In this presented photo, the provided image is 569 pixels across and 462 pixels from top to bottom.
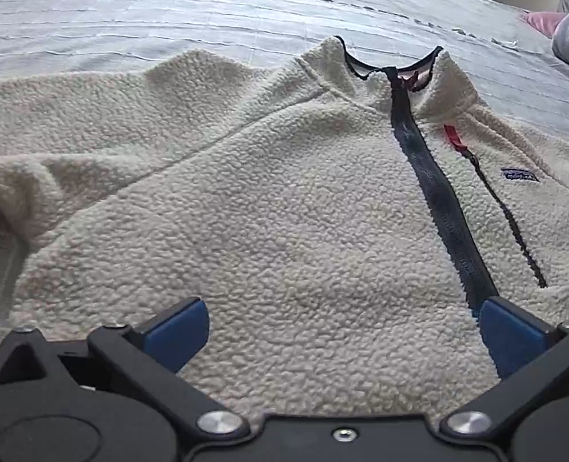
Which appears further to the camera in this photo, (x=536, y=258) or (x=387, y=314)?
(x=536, y=258)

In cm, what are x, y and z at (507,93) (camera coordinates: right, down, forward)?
(35.1, -21.7, 58.2)

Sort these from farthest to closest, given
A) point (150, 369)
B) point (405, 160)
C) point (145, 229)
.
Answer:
1. point (405, 160)
2. point (145, 229)
3. point (150, 369)

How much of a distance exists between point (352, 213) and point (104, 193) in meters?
0.165

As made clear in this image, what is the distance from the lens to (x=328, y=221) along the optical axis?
0.276 metres

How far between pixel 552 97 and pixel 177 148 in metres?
0.672

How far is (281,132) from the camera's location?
0.336 metres

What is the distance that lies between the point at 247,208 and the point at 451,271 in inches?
5.39

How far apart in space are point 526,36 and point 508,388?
1289 mm

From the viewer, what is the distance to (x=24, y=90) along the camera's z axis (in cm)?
32.5

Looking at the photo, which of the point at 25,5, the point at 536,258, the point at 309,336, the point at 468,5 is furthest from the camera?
the point at 468,5

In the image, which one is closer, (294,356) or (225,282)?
(294,356)

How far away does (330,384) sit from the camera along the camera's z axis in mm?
189

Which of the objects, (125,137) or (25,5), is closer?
(125,137)

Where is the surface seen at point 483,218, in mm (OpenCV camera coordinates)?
(152, -8, 302)

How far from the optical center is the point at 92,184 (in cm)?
25.4

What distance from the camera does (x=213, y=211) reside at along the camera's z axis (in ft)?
0.856

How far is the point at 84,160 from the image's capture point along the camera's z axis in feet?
0.854

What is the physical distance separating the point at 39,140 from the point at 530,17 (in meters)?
1.540

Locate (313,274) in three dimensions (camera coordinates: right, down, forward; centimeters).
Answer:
(1.6, 2.5, 24.0)

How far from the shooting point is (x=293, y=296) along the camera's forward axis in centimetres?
22.7

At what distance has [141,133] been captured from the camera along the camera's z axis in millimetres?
311

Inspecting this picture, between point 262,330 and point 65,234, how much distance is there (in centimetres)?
12.5
